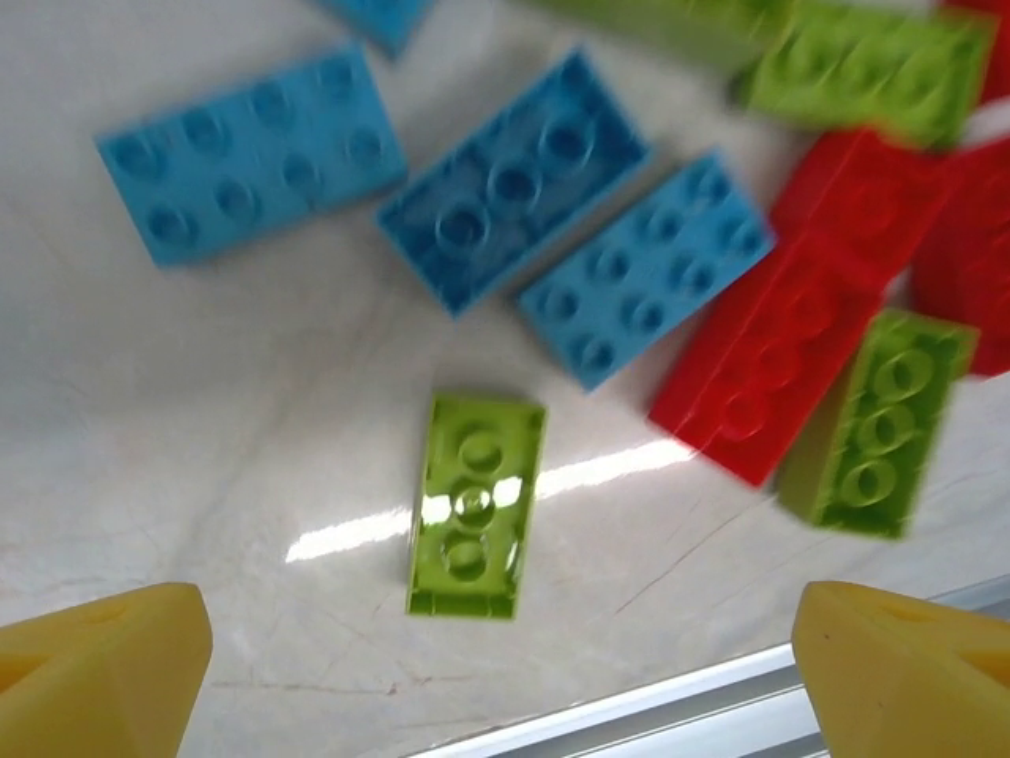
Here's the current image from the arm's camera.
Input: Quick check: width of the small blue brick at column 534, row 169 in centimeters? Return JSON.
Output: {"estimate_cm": 3.1}
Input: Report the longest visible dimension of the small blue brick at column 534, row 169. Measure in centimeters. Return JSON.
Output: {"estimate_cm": 6.2}
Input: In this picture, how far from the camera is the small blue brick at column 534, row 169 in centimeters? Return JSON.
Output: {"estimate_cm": 14.7}
